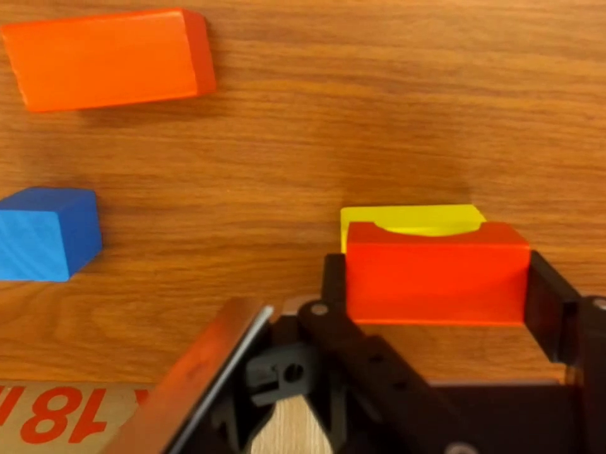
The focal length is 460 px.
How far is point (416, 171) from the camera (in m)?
0.206
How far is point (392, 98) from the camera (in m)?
0.193
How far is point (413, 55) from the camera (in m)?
0.188
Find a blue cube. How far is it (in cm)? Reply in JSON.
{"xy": [41, 237], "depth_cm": 17.6}
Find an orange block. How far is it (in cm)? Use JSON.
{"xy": [423, 279], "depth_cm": 15.8}
